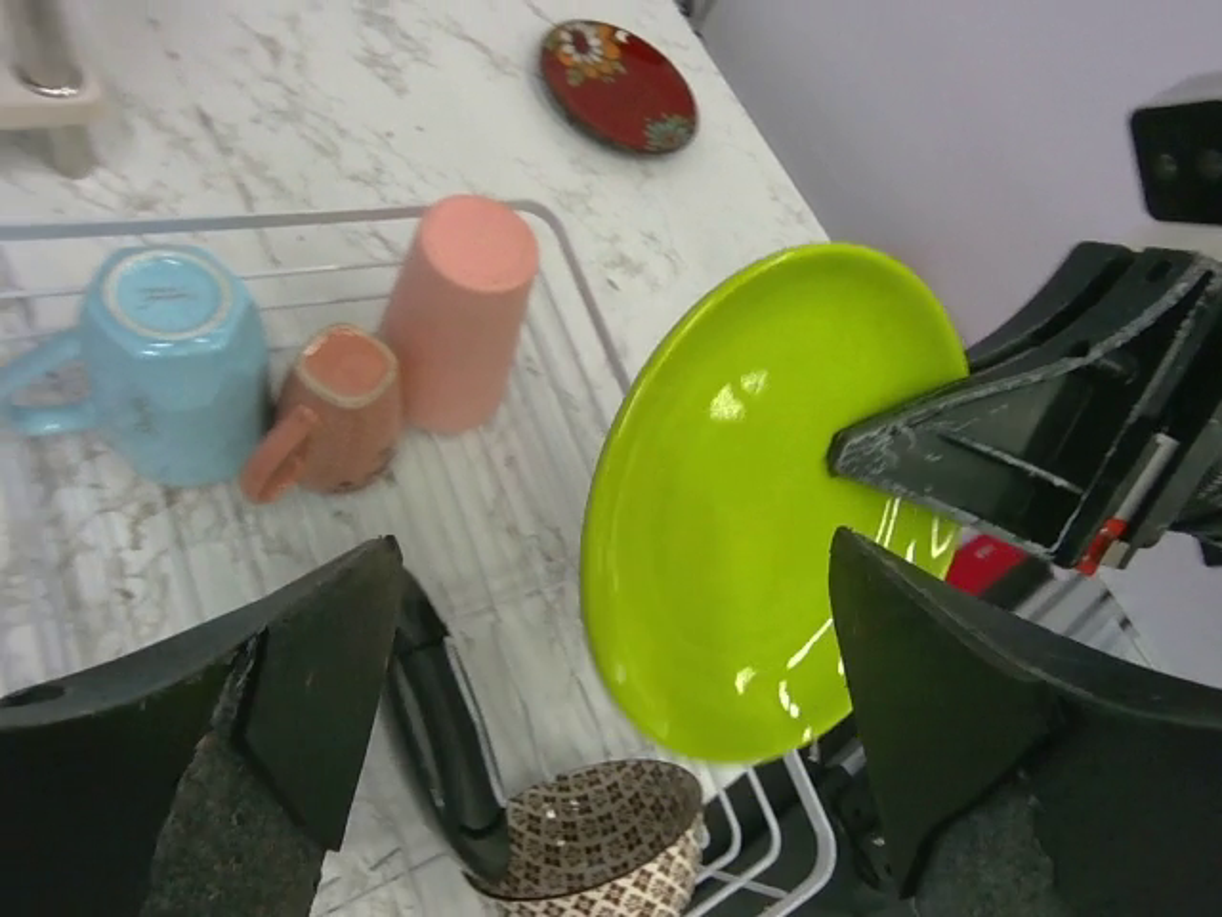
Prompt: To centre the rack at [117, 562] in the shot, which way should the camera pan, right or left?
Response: left

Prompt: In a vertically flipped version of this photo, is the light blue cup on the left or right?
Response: left

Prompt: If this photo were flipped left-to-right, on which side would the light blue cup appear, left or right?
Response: right

